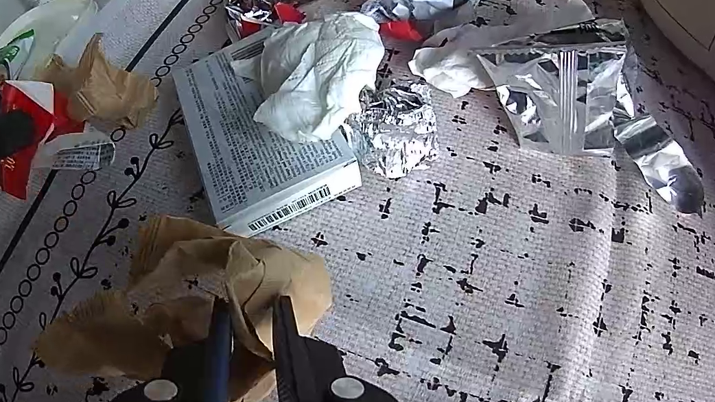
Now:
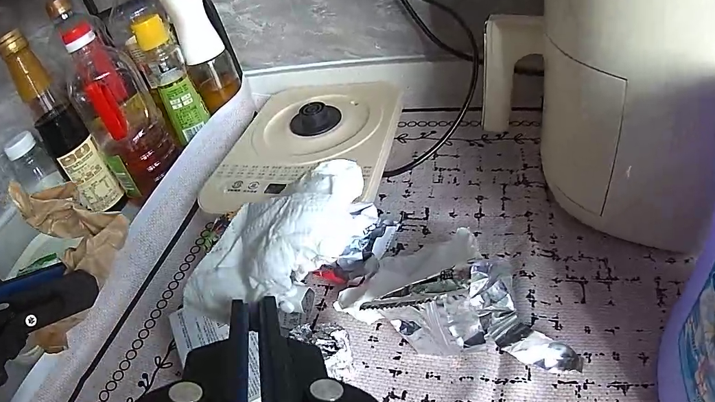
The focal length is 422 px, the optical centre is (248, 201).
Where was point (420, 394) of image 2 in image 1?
[527, 203]
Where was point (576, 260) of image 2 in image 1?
[679, 92]
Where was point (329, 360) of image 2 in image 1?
[419, 124]
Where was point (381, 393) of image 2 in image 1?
[477, 193]
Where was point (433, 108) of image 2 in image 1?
out of view
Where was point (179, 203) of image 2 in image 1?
out of view
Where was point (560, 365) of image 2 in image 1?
[679, 205]
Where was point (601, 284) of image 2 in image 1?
[706, 128]
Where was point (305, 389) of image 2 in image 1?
on the gripper
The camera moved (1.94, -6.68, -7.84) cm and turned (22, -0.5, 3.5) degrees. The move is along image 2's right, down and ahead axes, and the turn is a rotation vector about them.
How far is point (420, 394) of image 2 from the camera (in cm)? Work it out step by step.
In image 1: (527, 203)
Lens distortion: too large to triangulate
Depth by eye ≈ 22.1 cm
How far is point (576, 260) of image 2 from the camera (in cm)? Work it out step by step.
In image 1: (679, 92)
Lens distortion: too large to triangulate
Depth by eye ≈ 23.7 cm
